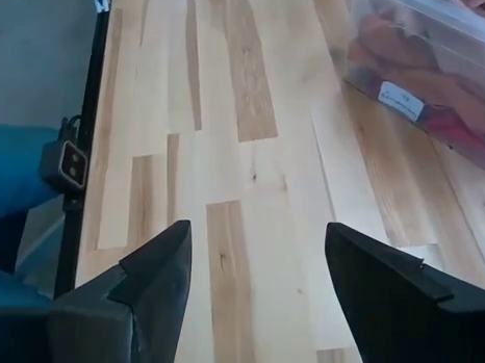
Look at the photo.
* **lateral correction for the central bin at (454, 83):** right by 19.6 centimetres
* **fingertip plane to the central bin at (454, 83):** 22.2 centimetres
* **EE-frame vertical error the central bin at (454, 83):** up by 3.0 centimetres
